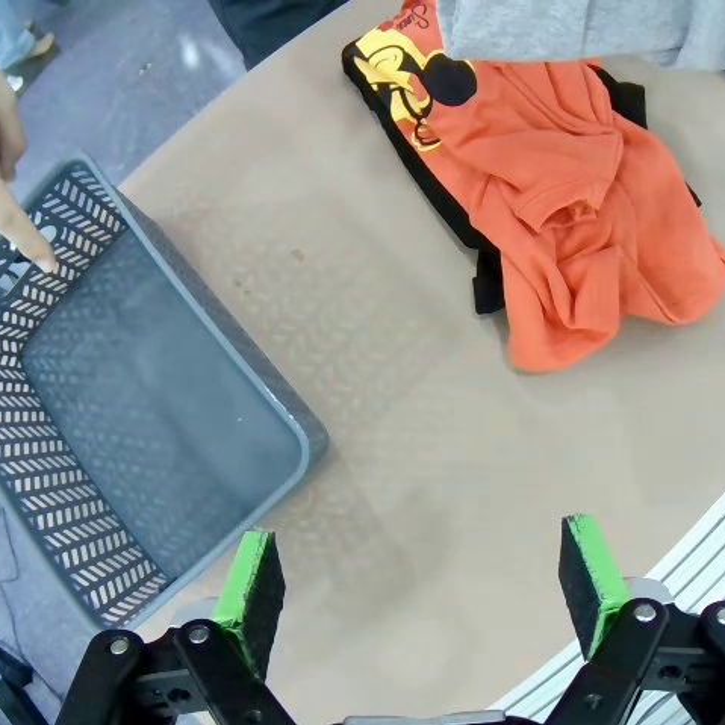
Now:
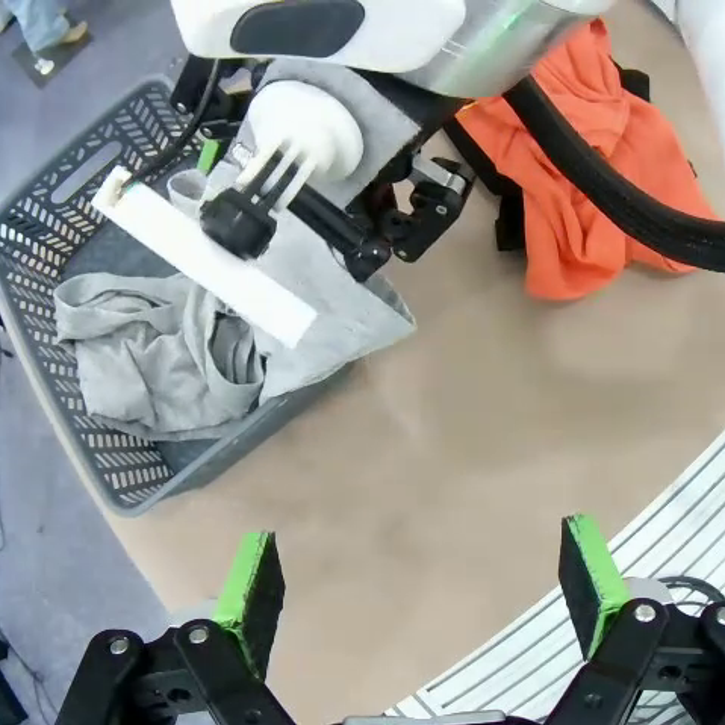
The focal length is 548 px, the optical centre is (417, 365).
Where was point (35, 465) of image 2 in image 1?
hidden
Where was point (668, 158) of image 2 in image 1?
[668, 194]
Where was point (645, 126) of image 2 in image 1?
[641, 159]
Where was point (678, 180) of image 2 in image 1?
[681, 220]
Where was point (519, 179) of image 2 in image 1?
[496, 236]
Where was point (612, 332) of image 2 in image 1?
[607, 394]
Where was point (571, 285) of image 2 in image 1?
[560, 353]
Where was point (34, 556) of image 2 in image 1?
[48, 582]
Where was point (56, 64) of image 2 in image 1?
[26, 79]
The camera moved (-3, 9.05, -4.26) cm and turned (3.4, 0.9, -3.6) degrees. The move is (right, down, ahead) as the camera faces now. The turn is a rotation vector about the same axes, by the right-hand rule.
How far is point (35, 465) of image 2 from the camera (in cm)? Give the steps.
In image 1: hidden, so can't triangulate
Estimated depth ≈ 132.8 cm
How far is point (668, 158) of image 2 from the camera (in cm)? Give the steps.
In image 1: (668, 194)
Lens distortion: too large to triangulate
Estimated depth ≈ 44.3 cm
